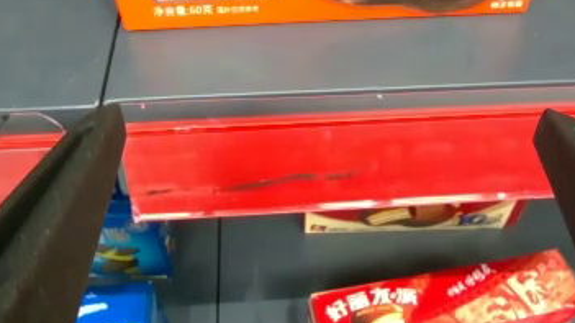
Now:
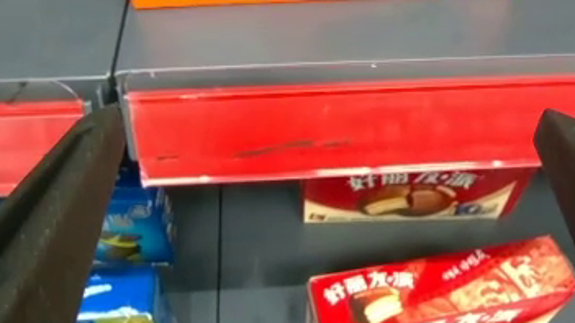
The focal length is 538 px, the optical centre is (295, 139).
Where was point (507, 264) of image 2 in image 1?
[513, 280]
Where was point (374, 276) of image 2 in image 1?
[376, 292]
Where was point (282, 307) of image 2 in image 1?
[283, 320]
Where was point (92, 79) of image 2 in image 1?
[80, 109]
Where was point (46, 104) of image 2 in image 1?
[31, 136]
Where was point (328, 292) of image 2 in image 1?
[330, 309]
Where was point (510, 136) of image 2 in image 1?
[520, 168]
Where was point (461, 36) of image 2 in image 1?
[471, 61]
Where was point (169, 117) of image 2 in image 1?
[161, 149]
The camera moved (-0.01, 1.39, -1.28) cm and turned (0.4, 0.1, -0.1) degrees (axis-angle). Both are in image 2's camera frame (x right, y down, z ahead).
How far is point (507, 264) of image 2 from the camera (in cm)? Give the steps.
In image 1: (513, 280)
Lens distortion: small
Corrected for the turn = (513, 280) rotated by (-0.4, -0.1, 0.1) degrees = (512, 284)
Parallax in y = 284 - 264 = 20 px
Pixels from centre = 284 - 139 = 145 px
Depth = (focal length · move down - pixels from centre · move ahead) / parallax = (538 · 1.39 - 145 · (-1.28)) / 20 = (747.82 - (-185.6)) / 20 = 933.42 / 20 = 46.7 cm
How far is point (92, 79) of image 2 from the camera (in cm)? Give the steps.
In image 1: (80, 109)
Lens distortion: small
Corrected for the turn = (80, 109) rotated by (-0.4, -0.1, 0.1) degrees = (79, 112)
Parallax in y = 112 - 79 = 33 px
Pixels from centre = 112 - 139 = -27 px
Depth = (focal length · move down - pixels from centre · move ahead) / parallax = (538 · 1.39 - (-27) · (-1.28)) / 33 = (747.82 - 34.56) / 33 = 713.26 / 33 = 21.6 cm
